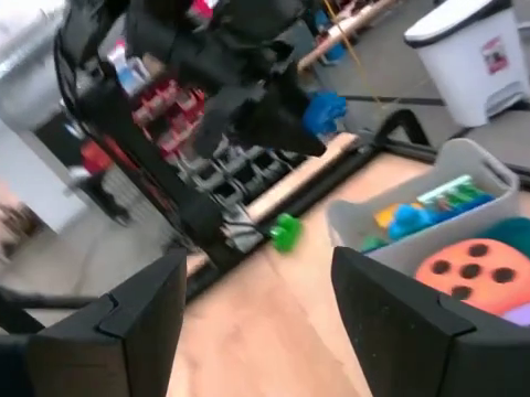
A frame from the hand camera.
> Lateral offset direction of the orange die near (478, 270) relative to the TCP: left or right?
right
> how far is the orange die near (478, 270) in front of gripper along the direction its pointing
15.8 cm
